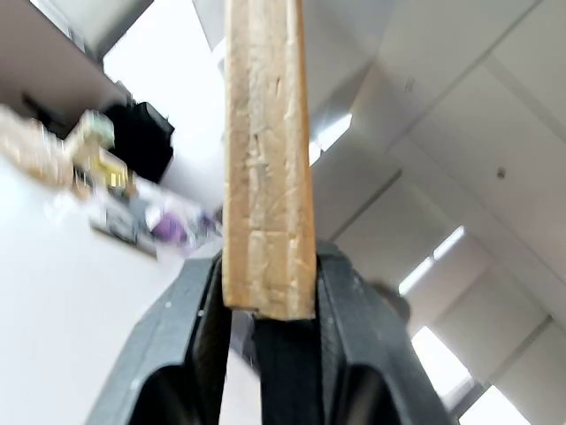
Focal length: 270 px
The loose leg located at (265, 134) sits 2.9 inches from the camera.
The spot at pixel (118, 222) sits 29.1 inches from the camera.
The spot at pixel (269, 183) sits 2.8 inches from the camera.
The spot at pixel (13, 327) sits 12.3 inches from the camera.
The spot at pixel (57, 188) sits 24.9 inches from the camera.
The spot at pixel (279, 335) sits 2.9 inches from the camera.
